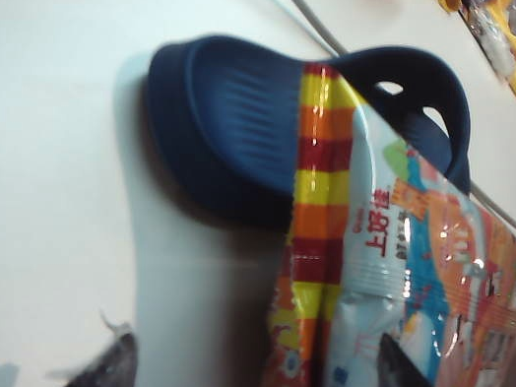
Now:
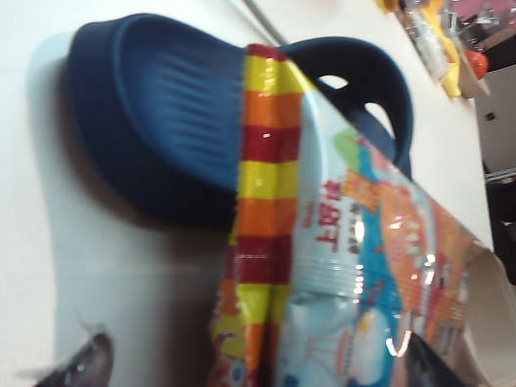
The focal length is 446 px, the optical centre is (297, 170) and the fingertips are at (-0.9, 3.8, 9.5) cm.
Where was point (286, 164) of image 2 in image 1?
[338, 174]
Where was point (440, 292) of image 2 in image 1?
[489, 300]
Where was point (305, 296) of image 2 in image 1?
[354, 296]
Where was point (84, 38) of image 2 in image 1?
[161, 58]
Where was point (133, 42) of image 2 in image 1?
[203, 60]
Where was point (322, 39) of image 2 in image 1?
[377, 50]
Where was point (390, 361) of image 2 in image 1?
[436, 362]
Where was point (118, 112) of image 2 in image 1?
[190, 125]
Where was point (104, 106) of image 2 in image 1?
[178, 119]
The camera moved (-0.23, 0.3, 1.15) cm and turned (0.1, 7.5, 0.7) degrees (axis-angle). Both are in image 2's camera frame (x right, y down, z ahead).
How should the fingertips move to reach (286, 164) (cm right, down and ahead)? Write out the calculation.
Match in image 1: (338, 174)
Lens distortion: small, but the point shifts too little to triangulate reliably
Depth by eye ≈ 13.4 cm
Right of the camera = (x - centre x) × depth / focal length = (286 - 297) × 13.4 / 446 = -0.3 cm
Down from the camera = (y - centre y) × depth / focal length = (164 - 170) × 13.4 / 446 = -0.2 cm
Offset = (right, down, depth) - fingertips = (-0.3, -0.2, 13.4) - (-0.9, 3.8, 9.5) = (0.6, -4.0, 3.9) cm
Between the fingers? no
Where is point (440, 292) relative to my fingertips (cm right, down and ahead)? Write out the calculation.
Match in image 1: (489, 300)
Lens distortion: small, but the point shifts too little to triangulate reliably
Depth by eye ≈ 15.6 cm
Right of the camera = (x - centre x) × depth / focal length = (440 - 297) × 15.6 / 446 = 5.0 cm
Down from the camera = (y - centre y) × depth / focal length = (292 - 170) × 15.6 / 446 = 4.3 cm
Offset = (right, down, depth) - fingertips = (5.0, 4.3, 15.6) - (-0.9, 3.8, 9.5) = (5.9, 0.5, 6.1) cm
Between the fingers? no
